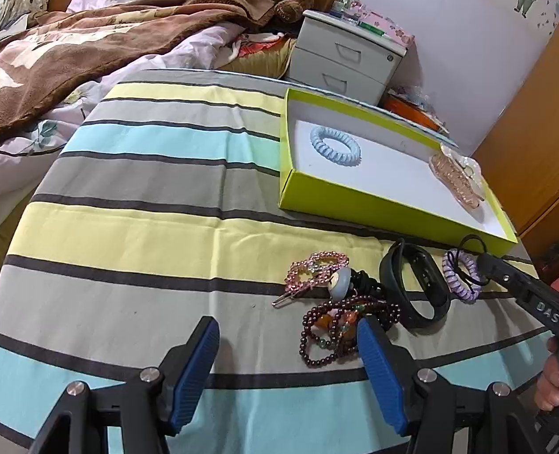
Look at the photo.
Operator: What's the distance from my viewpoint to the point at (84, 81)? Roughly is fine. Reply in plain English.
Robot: The depth at the point at (84, 81) is 34 cm.
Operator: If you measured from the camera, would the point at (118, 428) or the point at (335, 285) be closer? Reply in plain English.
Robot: Of the point at (118, 428) and the point at (335, 285), the one in front from the camera's view is the point at (118, 428).
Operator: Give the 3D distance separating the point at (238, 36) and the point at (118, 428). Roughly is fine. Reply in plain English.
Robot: Between the point at (238, 36) and the point at (118, 428), the distance is 101 cm.
